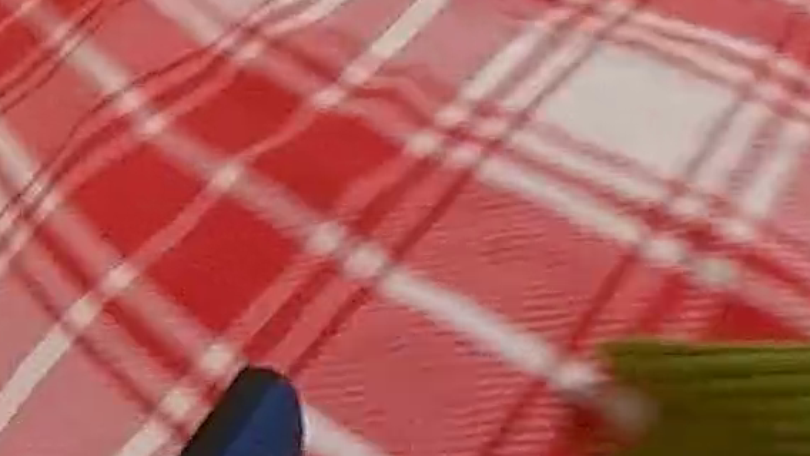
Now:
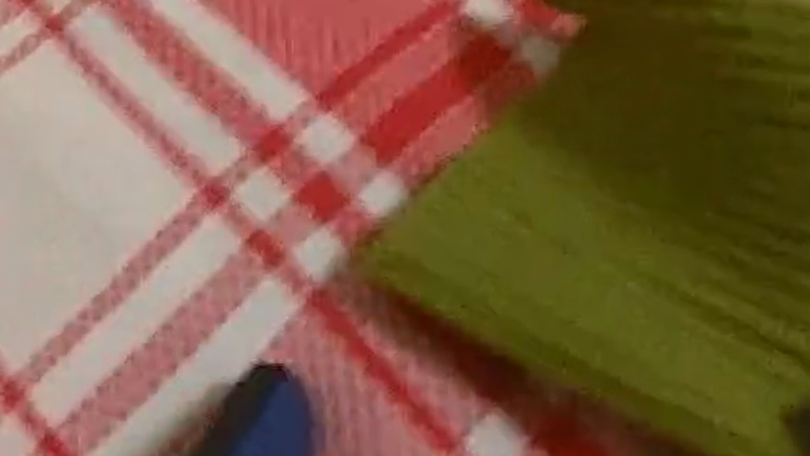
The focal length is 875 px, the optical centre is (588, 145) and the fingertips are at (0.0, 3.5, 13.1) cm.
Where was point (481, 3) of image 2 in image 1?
[570, 374]
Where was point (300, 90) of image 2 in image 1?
out of view
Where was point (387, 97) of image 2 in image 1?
out of view
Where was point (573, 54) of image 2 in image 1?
[657, 430]
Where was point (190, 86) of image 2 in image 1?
out of view
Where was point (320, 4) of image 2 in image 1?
[434, 407]
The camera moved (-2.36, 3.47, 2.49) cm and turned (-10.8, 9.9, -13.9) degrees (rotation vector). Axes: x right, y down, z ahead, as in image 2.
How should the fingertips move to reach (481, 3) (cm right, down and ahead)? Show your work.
Same point in image 1: (570, 374)
Lens distortion: small
Without the rotation = (570, 374) rotated by (10.8, -9.9, 13.9) degrees = (386, 179)
Disparity in y = 179 − 3 = 176 px
Pixels from centre = 179 − 145 = 34 px
Depth = (focal length × move down − pixels from centre × move ahead) / disparity = (875 × 3.47 − 34 × 2.49) / 176 = (3036.25 − 84.66) / 176 = 2951.59 / 176 = 16.8 cm
Right of the camera = (x − centre x) × depth / focal length = (481 − 588) × 16.8 / 875 = -2.1 cm
Down from the camera = (y − centre y) × depth / focal length = (3 − 145) × 16.8 / 875 = -2.7 cm
From the fingertips = (right, down, depth) − fingertips = (-2.1, -2.7, 16.8) − (0.0, 3.5, 13.1) = (-2.1, -6.2, 3.7) cm
If I closed now, would that point be between the fingertips? no
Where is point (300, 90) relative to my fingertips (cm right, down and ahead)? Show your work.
Same point in image 1: out of view, so can't triangulate
Depth by eye ≈ 14.0 cm
Right of the camera ≈ -4.8 cm
Down from the camera ≈ -0.9 cm
From the fingertips = (right, down, depth) − fingertips = (-4.8, -0.9, 14.0) − (0.0, 3.5, 13.1) = (-4.8, -4.4, 0.9) cm
If I closed now, would that point be between the fingertips? no
